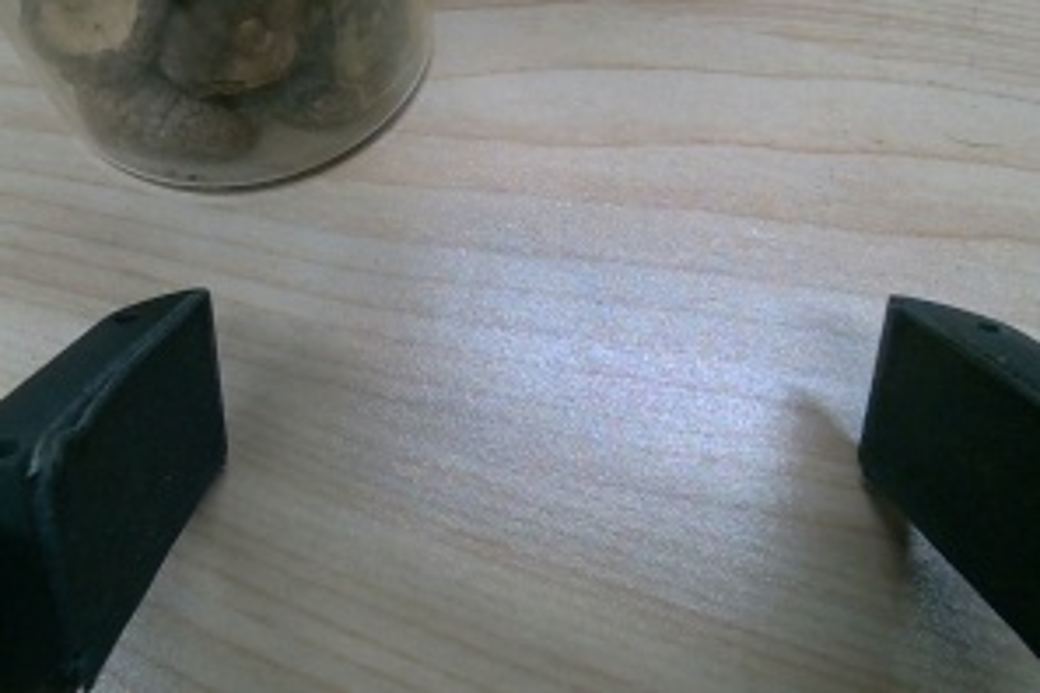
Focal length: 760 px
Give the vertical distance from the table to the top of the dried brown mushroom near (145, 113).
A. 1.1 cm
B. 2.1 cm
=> B
